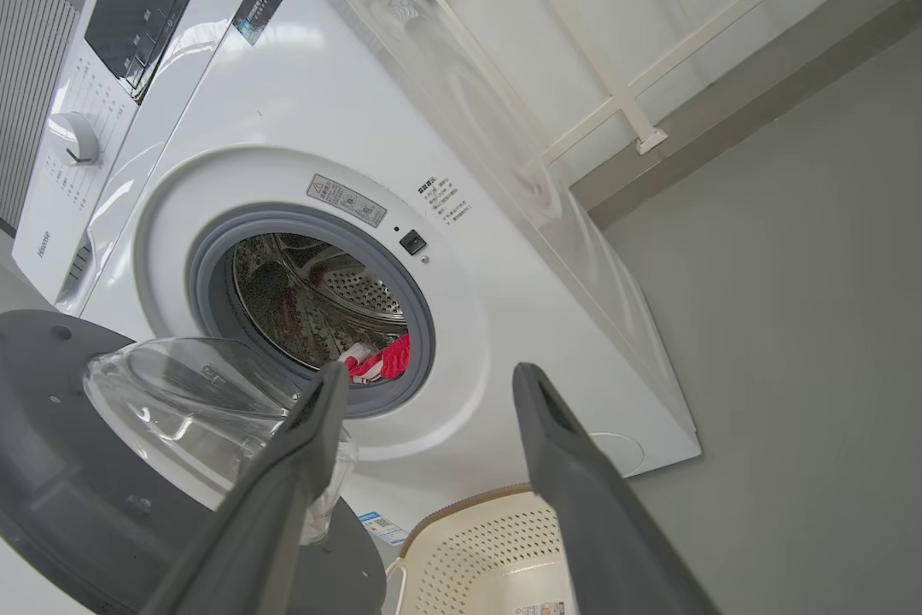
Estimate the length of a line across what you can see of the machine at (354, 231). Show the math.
Real size ≈ 79.3 cm
Edges: (76, 36), (680, 460)
Size in pixels = sqrt((680 - 76)^2 + (460 - 36)^2) = 738 px
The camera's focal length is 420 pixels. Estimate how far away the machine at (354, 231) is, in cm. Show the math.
Depth = focal length * real size / size in pixels = 420 * 79.3 / 738 = 45.1 cm
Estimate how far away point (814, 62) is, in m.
0.829
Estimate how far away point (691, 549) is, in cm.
46.9
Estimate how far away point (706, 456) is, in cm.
52.7
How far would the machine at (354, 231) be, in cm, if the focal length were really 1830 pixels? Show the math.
Depth = focal length * real size / size in pixels = 1830 * 79.3 / 738 = 196.6 cm
